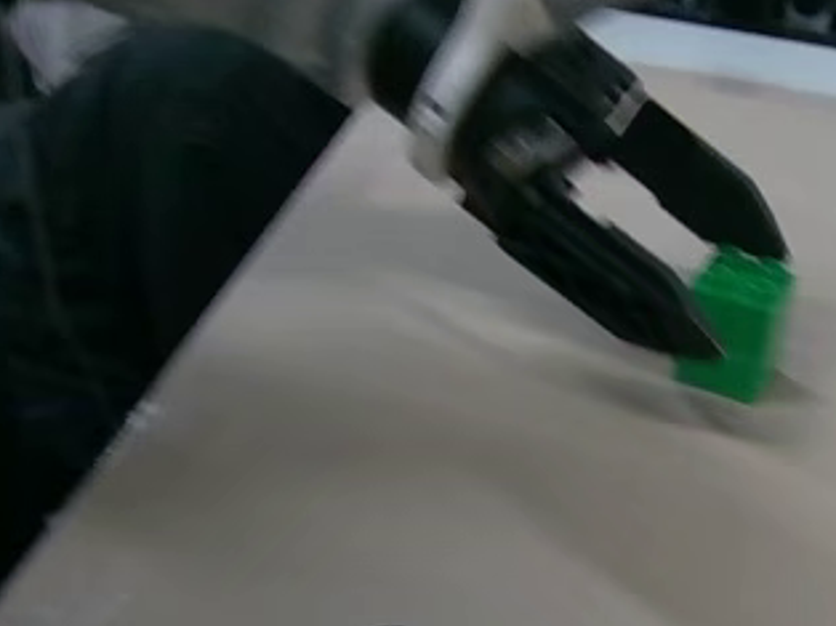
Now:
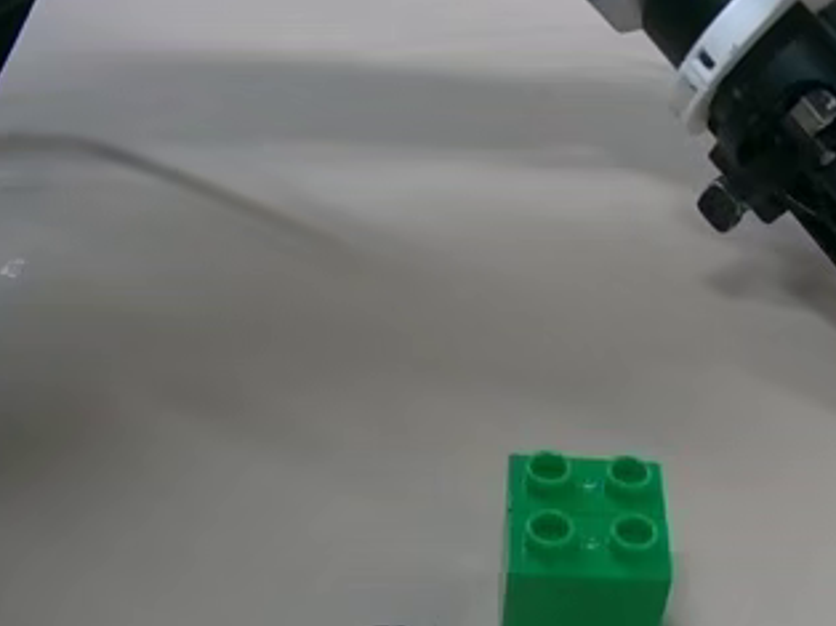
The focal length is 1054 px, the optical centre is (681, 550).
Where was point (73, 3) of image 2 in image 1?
[303, 240]
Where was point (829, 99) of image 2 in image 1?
moved
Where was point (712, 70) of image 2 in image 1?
moved
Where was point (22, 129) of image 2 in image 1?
[229, 352]
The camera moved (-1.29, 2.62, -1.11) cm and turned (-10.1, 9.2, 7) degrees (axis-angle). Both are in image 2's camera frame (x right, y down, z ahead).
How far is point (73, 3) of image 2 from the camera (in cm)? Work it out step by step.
Same point in image 1: (303, 240)
Lens distortion: too large to triangulate
Depth ≈ 35.9 cm
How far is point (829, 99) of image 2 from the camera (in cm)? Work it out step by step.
Same point in image 1: it moved, so can't triangulate
Depth ≈ 27.9 cm
